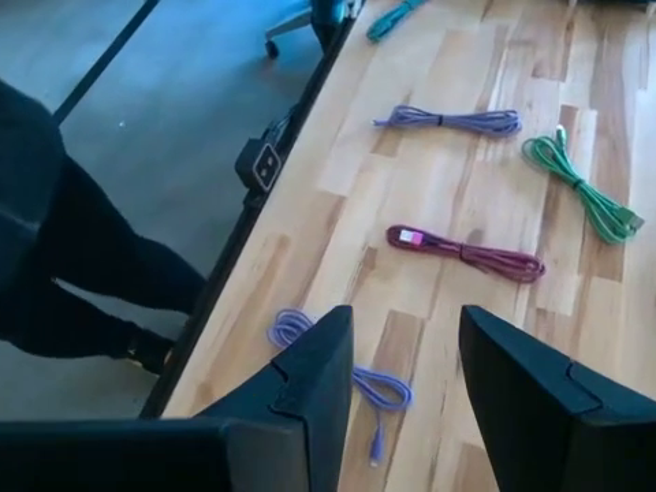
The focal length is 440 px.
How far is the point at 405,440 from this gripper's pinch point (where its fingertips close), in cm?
33.6

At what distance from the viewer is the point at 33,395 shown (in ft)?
4.620

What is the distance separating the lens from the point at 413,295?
45.9cm

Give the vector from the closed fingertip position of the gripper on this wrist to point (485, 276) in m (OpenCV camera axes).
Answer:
(0.146, 0.014, 0.346)

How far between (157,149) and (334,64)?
130.2 cm

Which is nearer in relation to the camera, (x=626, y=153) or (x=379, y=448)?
(x=379, y=448)

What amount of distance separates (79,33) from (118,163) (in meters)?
0.896

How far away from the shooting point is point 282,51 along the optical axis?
75.17 inches

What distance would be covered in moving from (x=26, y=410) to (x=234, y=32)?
1645 millimetres

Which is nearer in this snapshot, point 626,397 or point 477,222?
point 626,397

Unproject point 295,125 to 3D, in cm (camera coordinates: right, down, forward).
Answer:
(-4.1, -16.1, 59.7)

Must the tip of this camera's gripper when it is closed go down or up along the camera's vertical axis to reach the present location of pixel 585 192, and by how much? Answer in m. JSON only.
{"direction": "up", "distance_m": 0.079}

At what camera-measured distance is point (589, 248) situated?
1.464 feet

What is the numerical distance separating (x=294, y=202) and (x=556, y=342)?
326 mm

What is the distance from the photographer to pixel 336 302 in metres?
0.472

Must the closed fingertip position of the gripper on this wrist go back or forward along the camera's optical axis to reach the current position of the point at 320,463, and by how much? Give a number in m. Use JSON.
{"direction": "back", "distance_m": 0.039}

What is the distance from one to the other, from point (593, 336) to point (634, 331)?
0.131 ft

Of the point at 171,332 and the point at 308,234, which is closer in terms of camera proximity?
the point at 308,234

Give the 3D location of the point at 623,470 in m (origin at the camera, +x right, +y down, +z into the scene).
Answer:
(0.032, 0.025, 0.045)

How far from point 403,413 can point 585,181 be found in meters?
0.321

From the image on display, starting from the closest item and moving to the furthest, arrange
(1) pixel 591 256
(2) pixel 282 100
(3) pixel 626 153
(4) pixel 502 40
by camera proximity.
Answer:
(1) pixel 591 256 < (3) pixel 626 153 < (4) pixel 502 40 < (2) pixel 282 100

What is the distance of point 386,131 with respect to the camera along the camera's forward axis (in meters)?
0.565

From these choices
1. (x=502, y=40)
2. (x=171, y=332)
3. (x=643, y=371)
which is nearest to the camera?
(x=643, y=371)

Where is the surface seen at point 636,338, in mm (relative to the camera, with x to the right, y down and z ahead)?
(297, 89, 397)

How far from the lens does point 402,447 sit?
15.59 inches

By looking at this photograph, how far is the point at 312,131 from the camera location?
58.6cm

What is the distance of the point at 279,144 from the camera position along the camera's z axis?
572 mm
